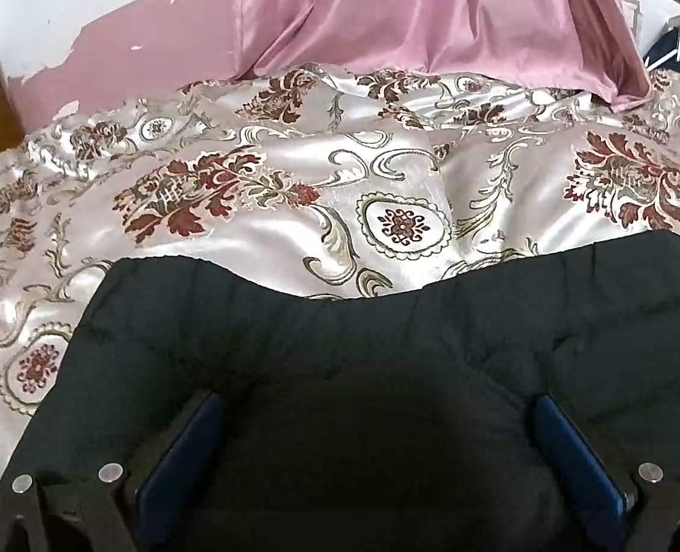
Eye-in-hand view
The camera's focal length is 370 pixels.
* **closest to lens, the spot at (331, 261) or the spot at (347, 406):** spot at (347, 406)
* **the spot at (330, 86) depth value (inches):** 20.9
* **the spot at (381, 493) vs the spot at (553, 14) farther:** spot at (553, 14)
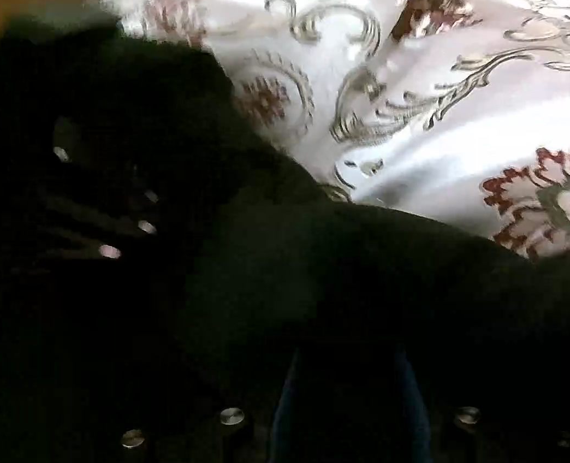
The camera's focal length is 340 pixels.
* **closest to lens, the spot at (354, 167) or the spot at (510, 125):** spot at (510, 125)
* **the spot at (380, 15) depth value (inches):** 7.6
* **the spot at (423, 7) vs the spot at (560, 205) farther:** spot at (423, 7)
